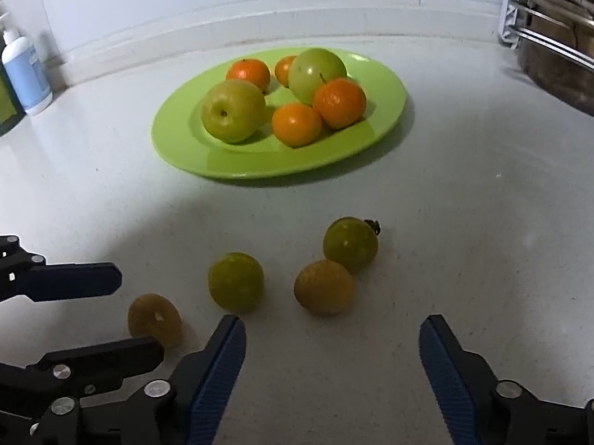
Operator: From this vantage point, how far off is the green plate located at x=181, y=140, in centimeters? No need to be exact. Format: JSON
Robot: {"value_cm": 25}
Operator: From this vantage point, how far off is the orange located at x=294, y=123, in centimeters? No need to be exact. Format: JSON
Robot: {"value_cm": 23}
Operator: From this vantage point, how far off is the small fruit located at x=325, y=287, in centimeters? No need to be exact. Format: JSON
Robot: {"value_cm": 16}
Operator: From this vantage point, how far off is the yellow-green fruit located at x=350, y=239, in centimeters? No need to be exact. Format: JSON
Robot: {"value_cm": 17}
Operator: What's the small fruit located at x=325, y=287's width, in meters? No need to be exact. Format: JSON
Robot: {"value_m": 0.03}
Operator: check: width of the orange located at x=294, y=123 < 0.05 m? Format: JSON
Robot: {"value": true}
